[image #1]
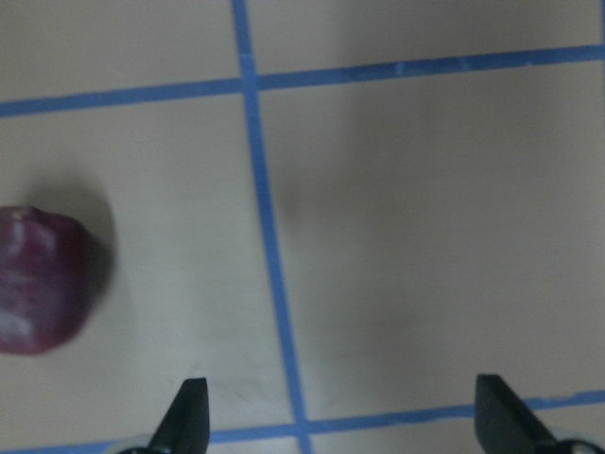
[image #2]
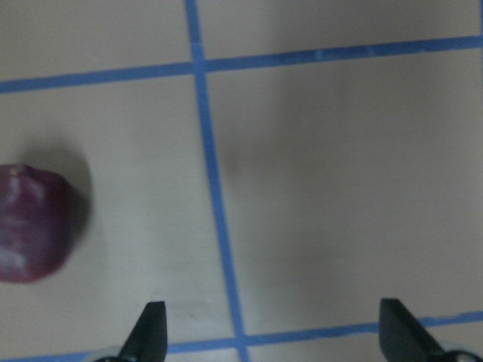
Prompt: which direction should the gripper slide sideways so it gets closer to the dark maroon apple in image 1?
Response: Left

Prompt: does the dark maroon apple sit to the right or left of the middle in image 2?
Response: Left

